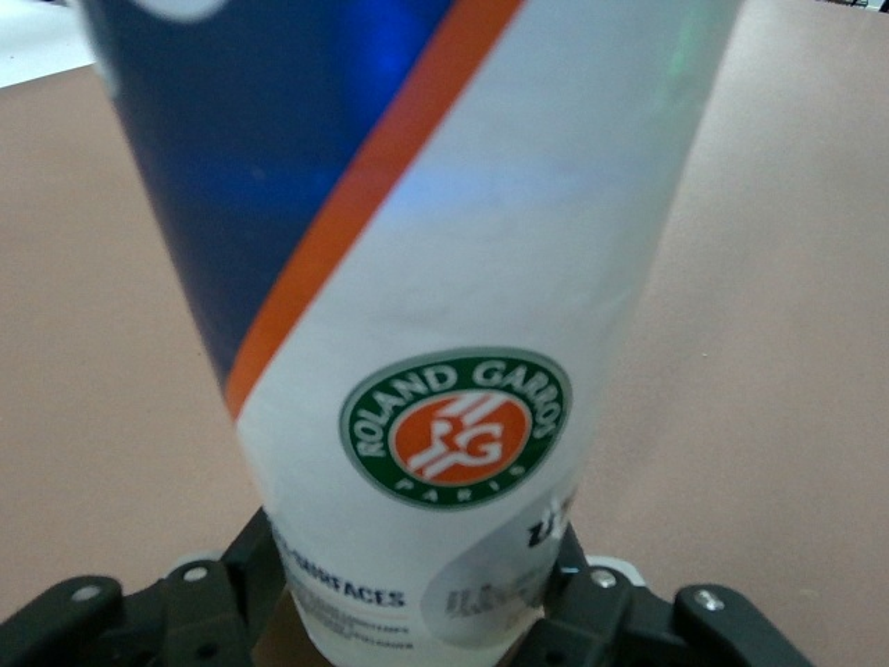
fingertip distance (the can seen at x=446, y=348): 12.0 cm.
